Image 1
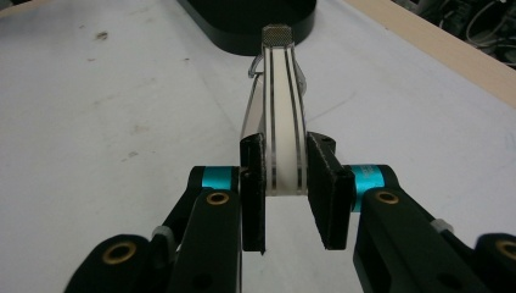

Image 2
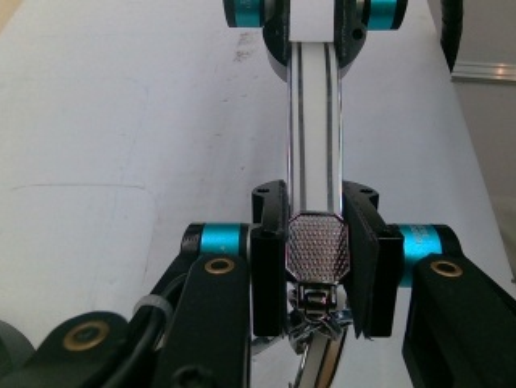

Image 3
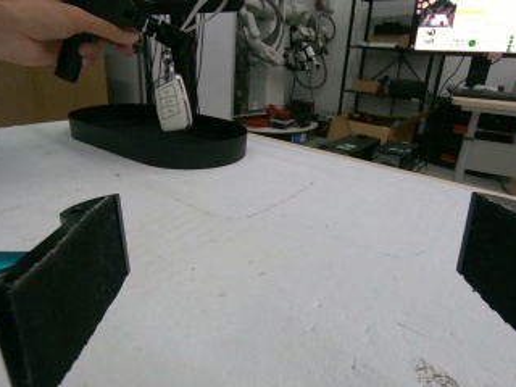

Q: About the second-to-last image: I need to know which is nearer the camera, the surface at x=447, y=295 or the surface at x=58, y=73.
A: the surface at x=447, y=295
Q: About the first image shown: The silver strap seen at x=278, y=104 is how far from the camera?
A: 95 mm
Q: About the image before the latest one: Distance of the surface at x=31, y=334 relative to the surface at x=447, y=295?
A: 276 mm
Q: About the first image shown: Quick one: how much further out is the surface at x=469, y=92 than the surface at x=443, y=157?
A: 39 mm
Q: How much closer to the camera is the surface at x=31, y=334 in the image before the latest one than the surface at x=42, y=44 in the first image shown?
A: 143 mm
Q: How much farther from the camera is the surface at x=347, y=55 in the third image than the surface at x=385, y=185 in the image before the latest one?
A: 2728 mm
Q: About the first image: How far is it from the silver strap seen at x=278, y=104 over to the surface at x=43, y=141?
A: 301 mm
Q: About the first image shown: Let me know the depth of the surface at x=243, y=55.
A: 330 mm
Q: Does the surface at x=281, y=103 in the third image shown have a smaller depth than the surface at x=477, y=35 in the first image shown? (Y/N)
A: N
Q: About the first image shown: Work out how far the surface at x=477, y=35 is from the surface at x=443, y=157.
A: 1502 mm
